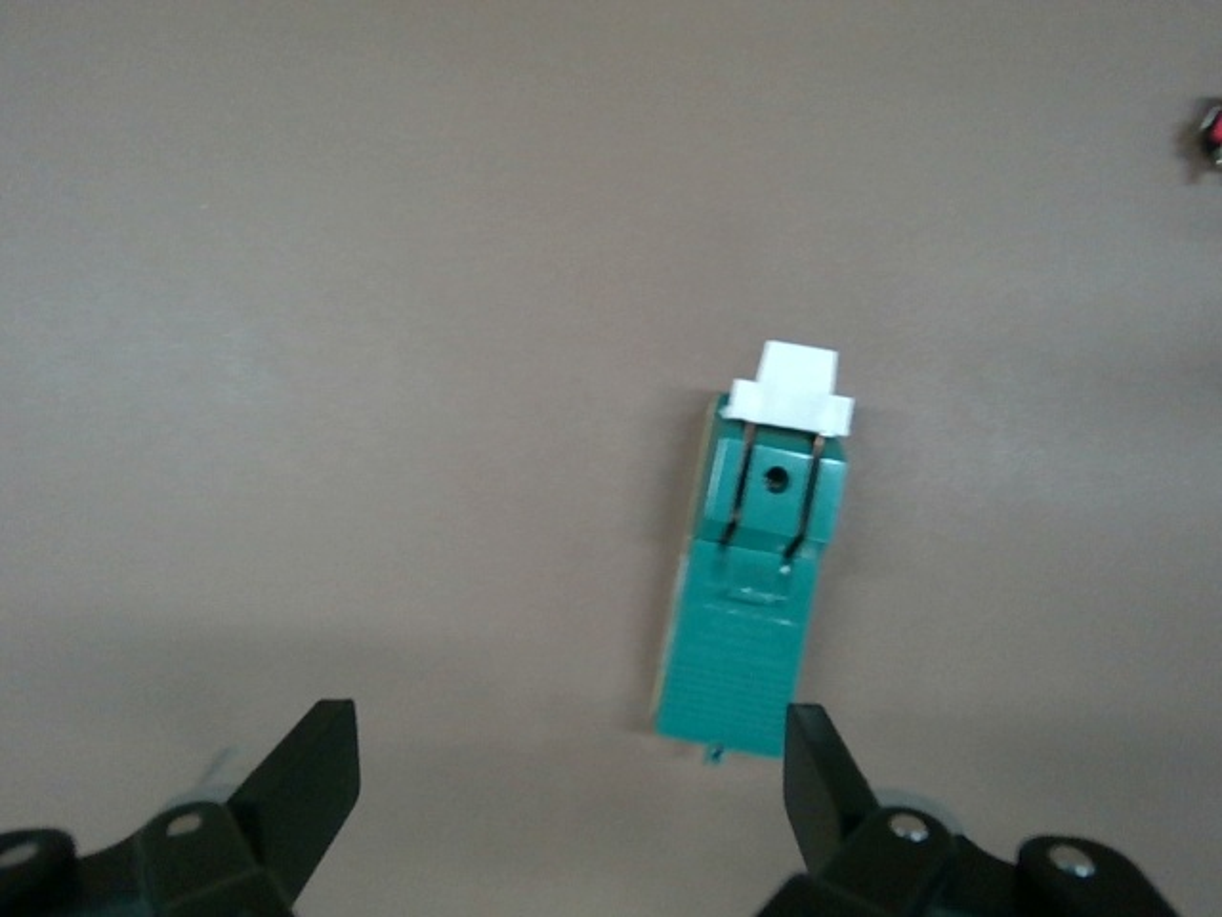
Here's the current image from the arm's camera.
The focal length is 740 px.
How big is the load switch @ 755,575 along its longest side? Round it. Say it as you would aloud.
fifteen centimetres
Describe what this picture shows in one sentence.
A teal device with a white end piece and two metal strips lies on a plain grey-brown surface, with two black gripper fingers at the bottom and a small dark and red object cut off at the right edge.
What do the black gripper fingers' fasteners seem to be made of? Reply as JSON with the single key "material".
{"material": "metal"}
Width of the load switch @ 755,575 please. Round it. Say it as you would aloud.
four centimetres
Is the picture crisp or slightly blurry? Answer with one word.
Blurry
